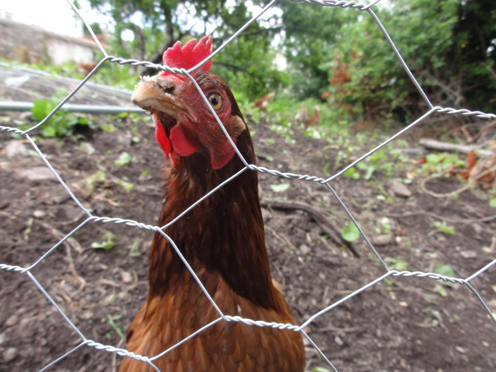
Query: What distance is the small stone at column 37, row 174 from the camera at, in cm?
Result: Estimated at 73.7 centimetres.
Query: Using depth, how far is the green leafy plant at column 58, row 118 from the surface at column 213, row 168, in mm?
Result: Just about 685 millimetres.
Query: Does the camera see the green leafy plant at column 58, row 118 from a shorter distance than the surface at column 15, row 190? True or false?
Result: false
